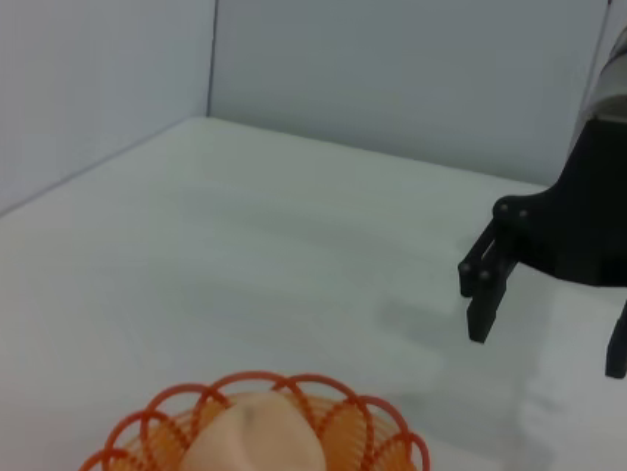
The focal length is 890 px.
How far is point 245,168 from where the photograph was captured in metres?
0.81

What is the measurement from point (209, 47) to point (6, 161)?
33.0 centimetres

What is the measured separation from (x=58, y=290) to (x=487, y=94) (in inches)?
18.56

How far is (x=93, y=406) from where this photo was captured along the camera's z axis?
1.490ft

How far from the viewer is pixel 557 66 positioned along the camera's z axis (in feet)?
2.73

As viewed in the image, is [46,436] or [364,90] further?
[364,90]

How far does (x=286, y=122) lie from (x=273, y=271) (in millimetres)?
325

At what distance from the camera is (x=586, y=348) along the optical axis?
23.42 inches

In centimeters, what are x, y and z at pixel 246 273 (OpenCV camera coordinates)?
(-4.6, 2.6, 62.0)

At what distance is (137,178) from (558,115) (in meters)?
0.40

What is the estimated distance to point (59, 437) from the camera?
0.43 metres

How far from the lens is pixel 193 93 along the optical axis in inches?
35.23

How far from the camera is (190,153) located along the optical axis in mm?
831

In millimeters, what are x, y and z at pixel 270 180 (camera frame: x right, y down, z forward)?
(-39, -49, 796)

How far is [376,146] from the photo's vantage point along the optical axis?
0.91 metres

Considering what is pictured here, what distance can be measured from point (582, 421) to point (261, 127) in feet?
1.70

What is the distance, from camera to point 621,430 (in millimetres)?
510

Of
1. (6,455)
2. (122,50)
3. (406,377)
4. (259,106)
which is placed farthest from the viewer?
(259,106)

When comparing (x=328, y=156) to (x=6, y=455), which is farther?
(x=328, y=156)

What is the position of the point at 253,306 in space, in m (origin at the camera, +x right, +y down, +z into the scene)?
(-0.039, 0.046, 0.577)

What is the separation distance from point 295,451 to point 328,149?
1.813ft

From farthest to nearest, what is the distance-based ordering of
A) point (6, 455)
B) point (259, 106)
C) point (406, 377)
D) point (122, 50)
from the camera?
point (259, 106) → point (122, 50) → point (406, 377) → point (6, 455)

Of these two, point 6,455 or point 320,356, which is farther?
point 320,356
